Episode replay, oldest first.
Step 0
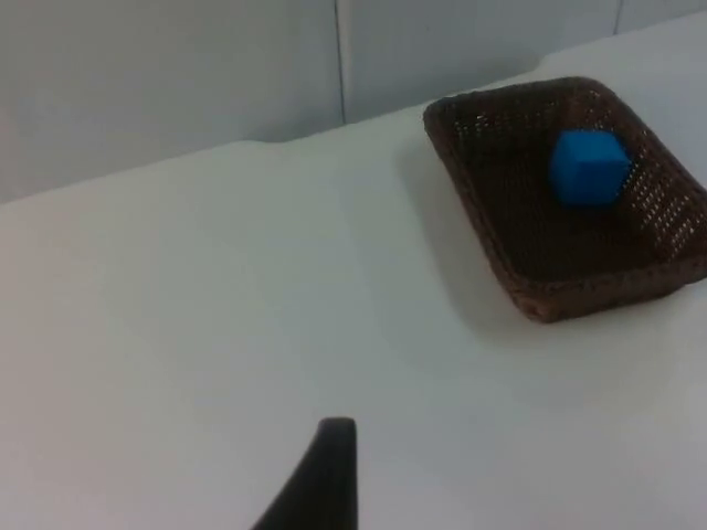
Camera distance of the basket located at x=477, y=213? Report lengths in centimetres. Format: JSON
{"result_cm": 55.8}
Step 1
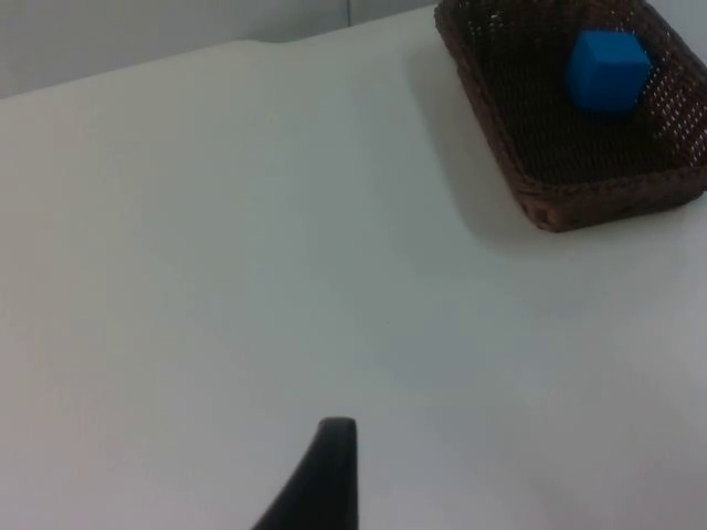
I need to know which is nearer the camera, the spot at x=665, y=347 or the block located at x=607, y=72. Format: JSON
{"result": "spot at x=665, y=347"}
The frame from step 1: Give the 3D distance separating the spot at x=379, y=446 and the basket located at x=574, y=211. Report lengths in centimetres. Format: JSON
{"result_cm": 21.9}
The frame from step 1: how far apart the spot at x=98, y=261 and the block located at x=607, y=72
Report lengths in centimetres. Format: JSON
{"result_cm": 44.4}
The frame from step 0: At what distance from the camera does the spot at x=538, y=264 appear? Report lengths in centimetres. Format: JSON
{"result_cm": 58.7}
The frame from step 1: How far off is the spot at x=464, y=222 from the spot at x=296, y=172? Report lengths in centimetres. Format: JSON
{"result_cm": 15.4}
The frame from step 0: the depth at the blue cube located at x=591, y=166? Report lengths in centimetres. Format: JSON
{"result_cm": 60.5}
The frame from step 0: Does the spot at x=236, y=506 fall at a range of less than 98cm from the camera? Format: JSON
{"result": true}
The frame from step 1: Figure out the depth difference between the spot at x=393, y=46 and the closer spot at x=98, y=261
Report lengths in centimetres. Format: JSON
{"result_cm": 18.9}
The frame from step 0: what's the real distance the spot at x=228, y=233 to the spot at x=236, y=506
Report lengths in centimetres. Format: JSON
{"result_cm": 28.5}
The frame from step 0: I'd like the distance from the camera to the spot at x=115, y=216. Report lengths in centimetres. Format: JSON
{"result_cm": 67.9}
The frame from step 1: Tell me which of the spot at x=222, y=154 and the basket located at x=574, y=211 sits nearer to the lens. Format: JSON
{"result": "basket located at x=574, y=211"}
